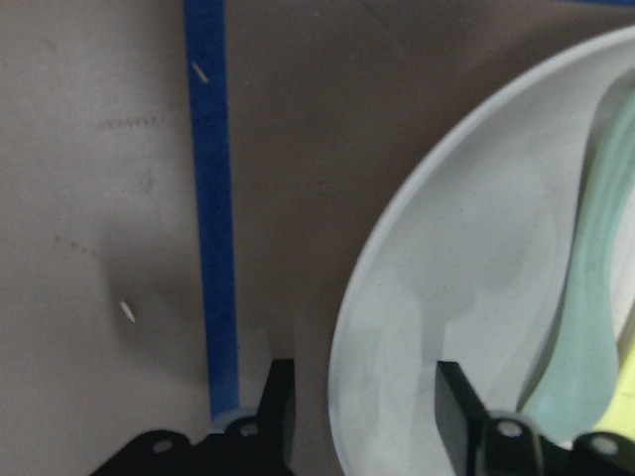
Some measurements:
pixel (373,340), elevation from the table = 18 millimeters.
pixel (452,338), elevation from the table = 16 millimeters.
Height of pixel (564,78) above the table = 18 millimeters.
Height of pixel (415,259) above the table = 16 millimeters.
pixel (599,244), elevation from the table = 18 millimeters.
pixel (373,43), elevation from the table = 0 millimeters.
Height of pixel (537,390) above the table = 17 millimeters.
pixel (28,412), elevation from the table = 0 millimeters.
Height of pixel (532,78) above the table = 17 millimeters.
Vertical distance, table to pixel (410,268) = 16 millimeters.
